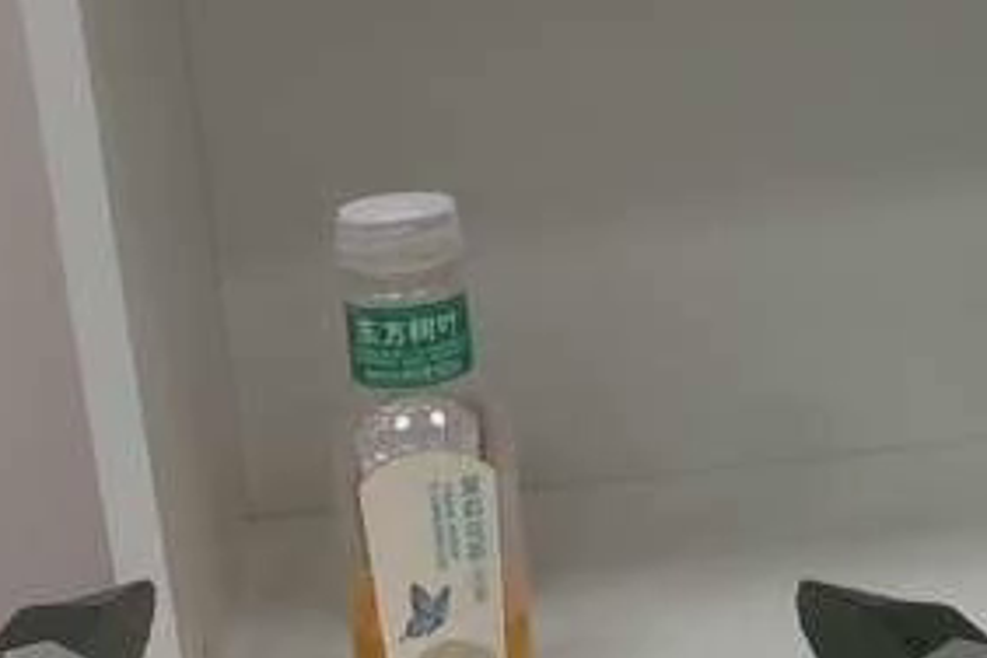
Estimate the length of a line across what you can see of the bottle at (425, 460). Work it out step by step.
Physical span: about 5.6 cm
Opposite edges: (342, 467), (513, 454)
Apparent span = sqrt((513 - 342)^2 + (467 - 454)^2) = 171 px
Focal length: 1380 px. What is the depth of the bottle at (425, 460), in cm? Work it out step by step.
Distance = focal length * physical span / apparent span = 1380 * 5.6 / 171 = 45.2 cm
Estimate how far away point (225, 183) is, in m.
0.679
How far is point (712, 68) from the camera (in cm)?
67.4
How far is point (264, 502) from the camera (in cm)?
71.9
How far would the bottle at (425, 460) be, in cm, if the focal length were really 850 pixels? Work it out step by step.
Distance = focal length * physical span / apparent span = 850 * 5.6 / 171 = 27.8 cm
